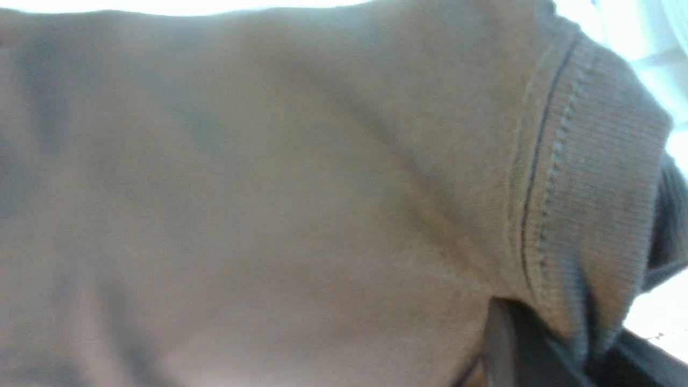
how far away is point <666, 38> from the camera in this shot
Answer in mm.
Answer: 254 mm
